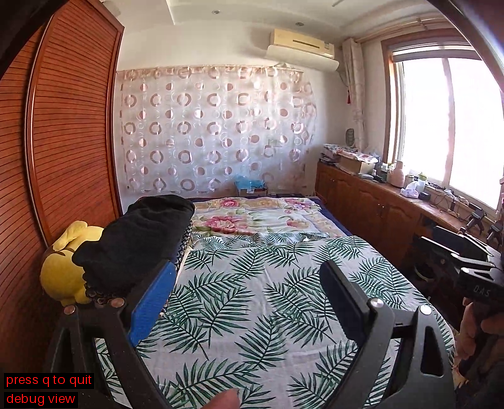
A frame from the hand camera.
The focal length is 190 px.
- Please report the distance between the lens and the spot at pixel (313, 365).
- around 0.201 m
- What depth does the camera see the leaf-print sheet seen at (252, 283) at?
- around 0.367 m
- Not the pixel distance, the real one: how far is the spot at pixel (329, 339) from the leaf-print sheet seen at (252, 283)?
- around 0.185 m
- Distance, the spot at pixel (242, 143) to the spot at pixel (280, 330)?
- around 1.947 m
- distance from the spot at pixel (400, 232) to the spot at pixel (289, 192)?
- around 1.384 m
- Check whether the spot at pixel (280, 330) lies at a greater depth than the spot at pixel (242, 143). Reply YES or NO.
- NO
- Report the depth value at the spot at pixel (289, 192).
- around 2.274 m
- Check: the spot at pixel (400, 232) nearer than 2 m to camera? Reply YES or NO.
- YES
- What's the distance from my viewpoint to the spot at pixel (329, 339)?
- around 0.241 m
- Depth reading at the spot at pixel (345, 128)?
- around 2.109 m
